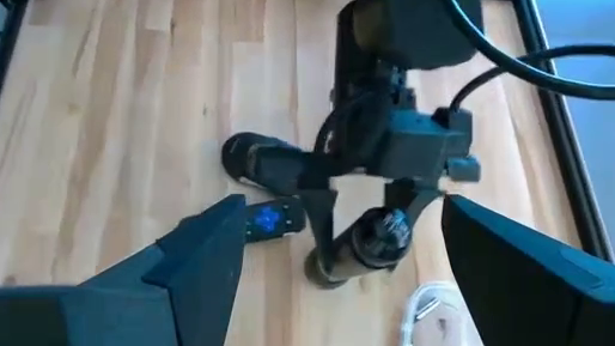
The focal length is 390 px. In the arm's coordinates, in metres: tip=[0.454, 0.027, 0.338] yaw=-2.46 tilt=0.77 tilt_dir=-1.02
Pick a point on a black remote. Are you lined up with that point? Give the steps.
Black remote: pixel (274, 217)
Spot straight below the gripper: (285, 285)
Offset right in the image ≈ -0.016 m
Offset up in the image ≈ 0.071 m
Image right, in the arm's axes = (cos(yaw), sin(yaw)) = (cos(-2.46), sin(-2.46)) = (-0.777, -0.630)
Image up, in the arm's axes = (-sin(yaw), cos(yaw)) = (0.630, -0.777)
Move = offset right * image right + offset up * image up = -0.016 * (-0.777, -0.630) + 0.071 * (0.630, -0.777) = (0.057, -0.045) m
Target = tip + move = (0.454, 0.027) + (0.057, -0.045) = (0.511, -0.018) m
Length of the move = sqrt(0.057^2 + (-0.045)^2) = 0.073 m
Lined up (within 0.02 m)? 0.073 >= 0.02, so no
